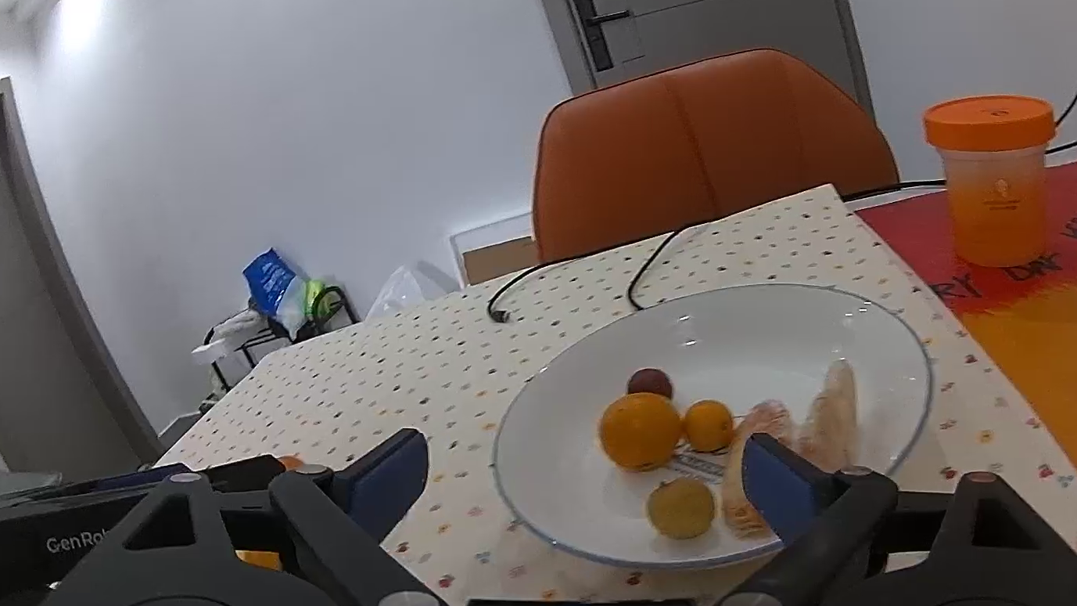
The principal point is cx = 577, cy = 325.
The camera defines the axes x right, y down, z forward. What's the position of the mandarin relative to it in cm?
[2.6, 5.9, 25.6]

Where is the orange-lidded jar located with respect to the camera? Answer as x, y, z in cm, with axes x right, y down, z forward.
[26.6, -7.7, 30.6]

